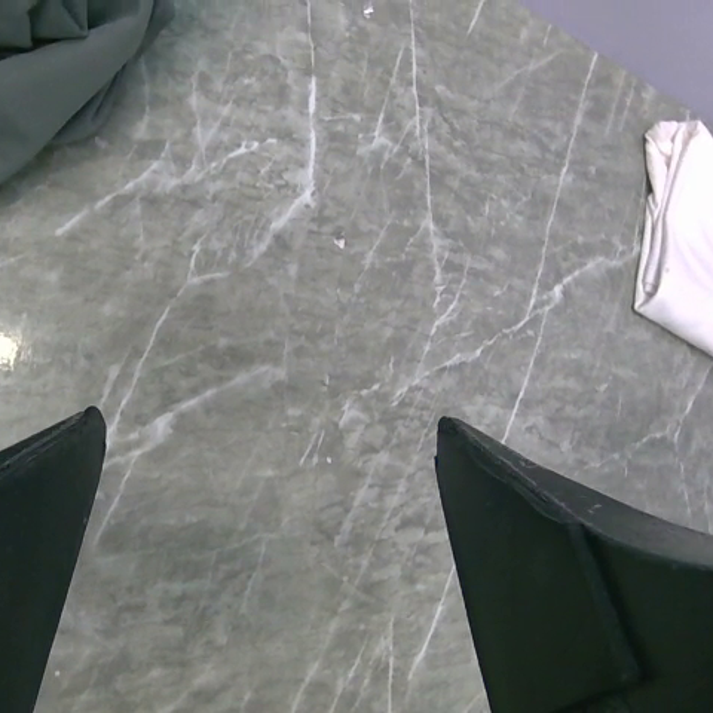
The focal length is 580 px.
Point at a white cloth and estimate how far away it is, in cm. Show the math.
Position in the image: (703, 260)
Opposite edges: (701, 122), (701, 348)
Apparent size = 348 - 122 = 226 px
Actual size ≈ 23.8 cm
Distance from the camera = focal length × actual size / apparent size = 580 × 23.8 / 226 = 61.1 cm
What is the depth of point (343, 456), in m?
0.415
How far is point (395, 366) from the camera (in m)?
0.443
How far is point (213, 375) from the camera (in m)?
0.378
